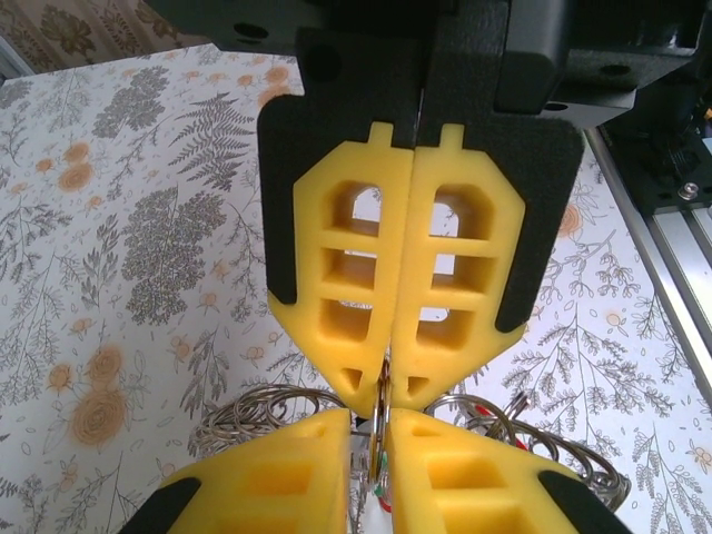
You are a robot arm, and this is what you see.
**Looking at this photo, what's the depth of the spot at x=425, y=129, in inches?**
The depth is 2.7 in.

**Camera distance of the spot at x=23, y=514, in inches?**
I'd say 12.0 in.

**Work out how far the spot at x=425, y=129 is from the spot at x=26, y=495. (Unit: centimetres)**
About 39.7 cm, straight-line.

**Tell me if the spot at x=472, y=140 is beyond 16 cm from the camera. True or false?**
False

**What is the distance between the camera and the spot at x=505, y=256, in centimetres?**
It's 7.6 cm away.

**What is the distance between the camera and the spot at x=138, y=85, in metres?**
Roughly 0.552 m from the viewpoint.

